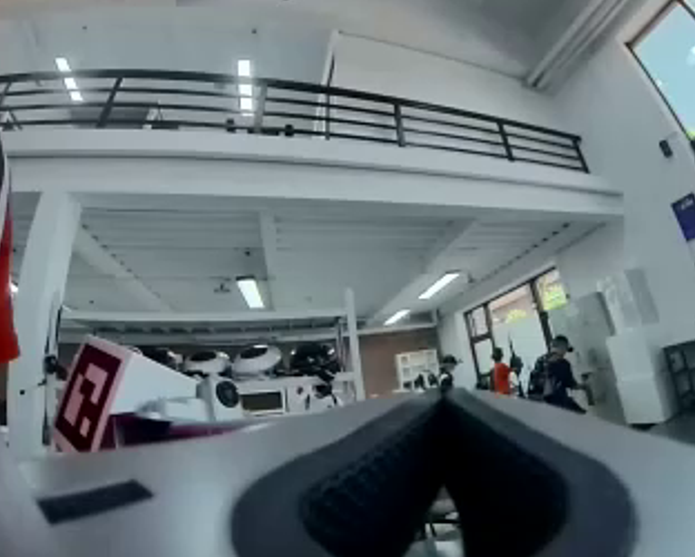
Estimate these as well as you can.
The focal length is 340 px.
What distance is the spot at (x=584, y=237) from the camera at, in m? 3.671 m
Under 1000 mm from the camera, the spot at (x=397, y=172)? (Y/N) N
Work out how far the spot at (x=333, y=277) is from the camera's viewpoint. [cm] 480.5 cm
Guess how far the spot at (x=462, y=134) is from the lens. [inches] 129.0 in
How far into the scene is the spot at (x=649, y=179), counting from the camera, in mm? 2588 mm
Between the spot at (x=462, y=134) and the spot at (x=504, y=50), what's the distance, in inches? 77.6 in
